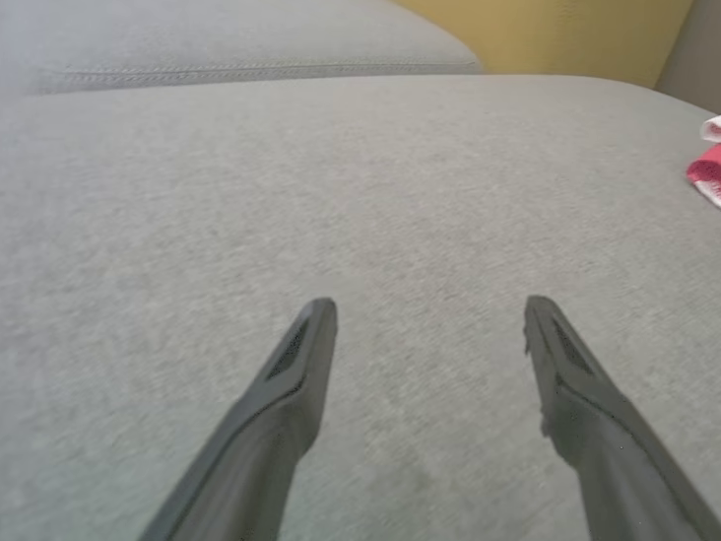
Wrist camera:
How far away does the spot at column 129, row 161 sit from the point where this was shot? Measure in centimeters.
Approximately 21.2 cm
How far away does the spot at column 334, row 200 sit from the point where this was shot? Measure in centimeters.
Approximately 19.9 cm
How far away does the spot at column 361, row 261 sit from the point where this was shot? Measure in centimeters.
Approximately 17.0 cm
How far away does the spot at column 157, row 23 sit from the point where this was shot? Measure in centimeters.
Approximately 49.6 cm
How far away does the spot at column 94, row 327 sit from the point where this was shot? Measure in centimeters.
Approximately 14.0 cm
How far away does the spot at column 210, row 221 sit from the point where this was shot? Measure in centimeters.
Approximately 18.1 cm
